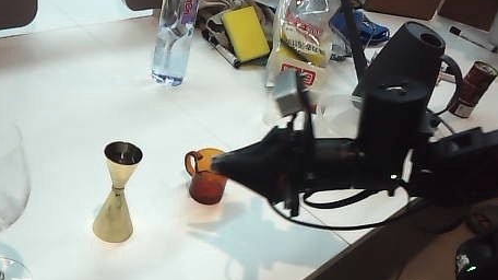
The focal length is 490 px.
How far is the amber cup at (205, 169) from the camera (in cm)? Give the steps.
Physical size ~ 8.0 cm
Endpoints: (202, 148), (210, 203)
Apparent size = sqrt((210 - 202)**2 + (203 - 148)**2) = 56 px
Depth = focal length * physical size / apparent size = 490 * 8.0 / 56 = 70.0 cm
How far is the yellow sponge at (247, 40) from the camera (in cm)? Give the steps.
Physical size ~ 10.5 cm
Endpoints: (236, 10), (254, 58)
Apparent size = sqrt((254 - 236)**2 + (58 - 10)**2) = 51 px
Depth = focal length * physical size / apparent size = 490 * 10.5 / 51 = 100.9 cm
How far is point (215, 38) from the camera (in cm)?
107.2
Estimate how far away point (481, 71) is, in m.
1.051
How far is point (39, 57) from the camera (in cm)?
90.4
